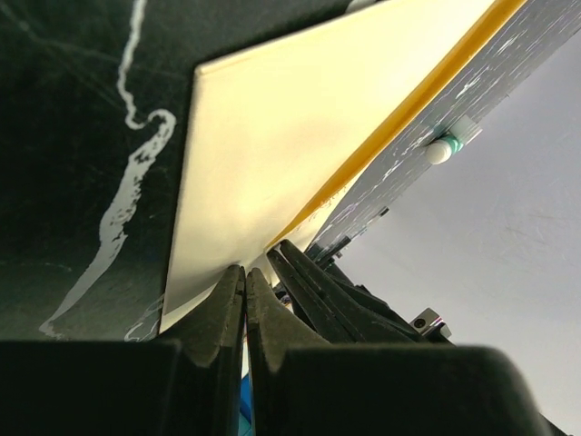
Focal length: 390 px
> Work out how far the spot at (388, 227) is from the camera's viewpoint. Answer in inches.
34.7 in
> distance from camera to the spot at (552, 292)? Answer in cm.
75.6 cm
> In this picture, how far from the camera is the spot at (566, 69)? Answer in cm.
66.0 cm
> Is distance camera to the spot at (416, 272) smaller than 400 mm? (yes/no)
no
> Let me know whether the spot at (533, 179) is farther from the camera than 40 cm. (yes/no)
yes
